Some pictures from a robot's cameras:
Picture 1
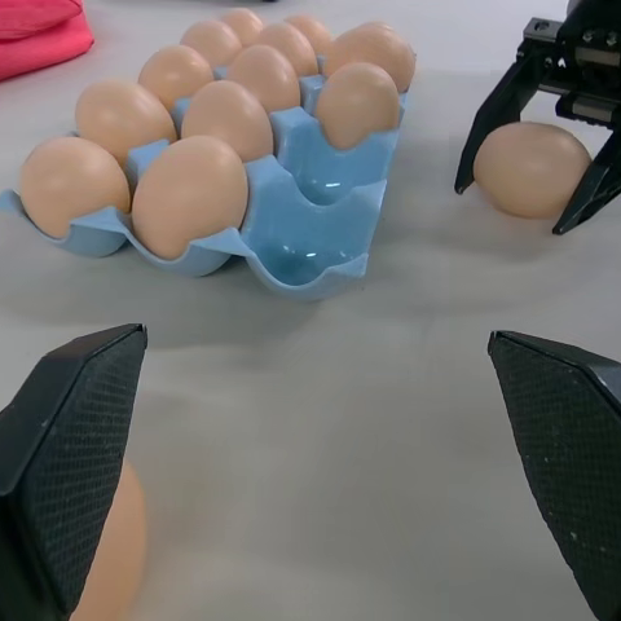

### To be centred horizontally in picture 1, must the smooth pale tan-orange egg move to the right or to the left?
Right.

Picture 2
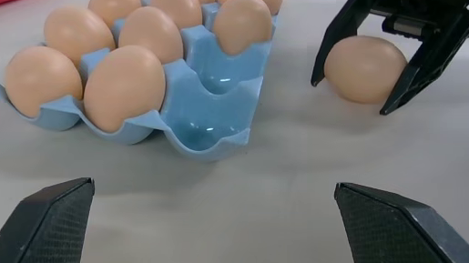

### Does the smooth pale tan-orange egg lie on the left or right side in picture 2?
Left.

